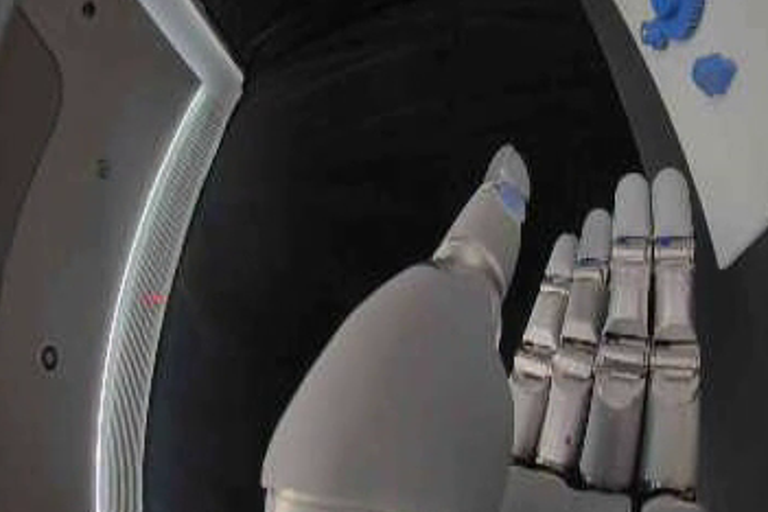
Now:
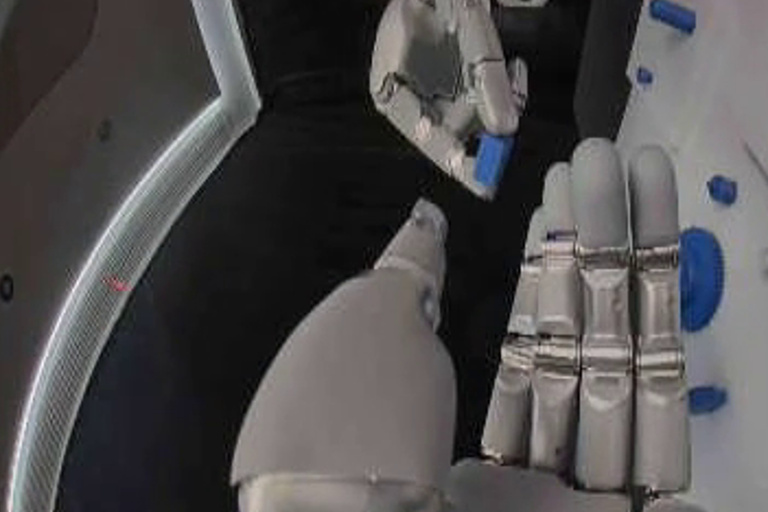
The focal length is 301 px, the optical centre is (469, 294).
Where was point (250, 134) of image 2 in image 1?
[241, 105]
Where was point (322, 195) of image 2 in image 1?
[325, 123]
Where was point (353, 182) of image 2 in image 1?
[352, 100]
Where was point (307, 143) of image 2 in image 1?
[298, 85]
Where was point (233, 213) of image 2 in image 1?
[244, 179]
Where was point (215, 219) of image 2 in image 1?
[229, 193]
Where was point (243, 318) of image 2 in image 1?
[279, 262]
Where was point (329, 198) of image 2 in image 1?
[332, 123]
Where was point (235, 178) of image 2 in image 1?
[237, 149]
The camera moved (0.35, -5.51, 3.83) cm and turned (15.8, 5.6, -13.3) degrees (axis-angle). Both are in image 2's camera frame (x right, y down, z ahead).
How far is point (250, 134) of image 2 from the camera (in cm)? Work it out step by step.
Same point in image 1: (241, 105)
Lens distortion: too large to triangulate
Estimated depth ≈ 117.2 cm
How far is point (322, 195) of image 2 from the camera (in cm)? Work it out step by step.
Same point in image 1: (325, 123)
Lens distortion: too large to triangulate
Estimated depth ≈ 88.4 cm
